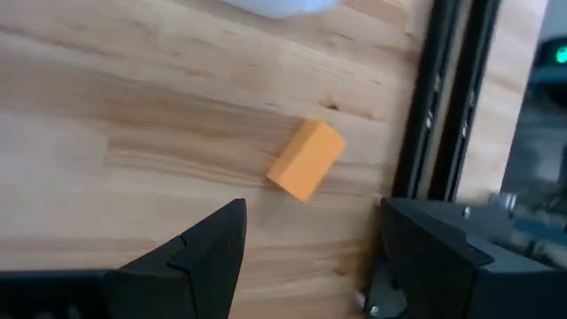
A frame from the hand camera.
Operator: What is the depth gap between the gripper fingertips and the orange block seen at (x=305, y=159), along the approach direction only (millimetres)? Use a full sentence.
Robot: The axial distance from the jaws to the orange block seen at (x=305, y=159) is 113 mm.
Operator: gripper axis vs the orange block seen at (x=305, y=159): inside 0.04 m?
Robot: Yep.
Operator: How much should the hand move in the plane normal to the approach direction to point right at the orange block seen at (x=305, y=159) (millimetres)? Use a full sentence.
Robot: Aligning the claw with the orange block seen at (x=305, y=159) in gripper coordinates takes 1 mm right and 23 mm down.
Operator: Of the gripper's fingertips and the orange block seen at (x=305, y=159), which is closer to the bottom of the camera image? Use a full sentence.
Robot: The gripper's fingertips are closer to the bottom edge than the orange block seen at (x=305, y=159).
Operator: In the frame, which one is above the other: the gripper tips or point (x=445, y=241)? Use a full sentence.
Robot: The gripper tips appear above point (x=445, y=241) in the frame.
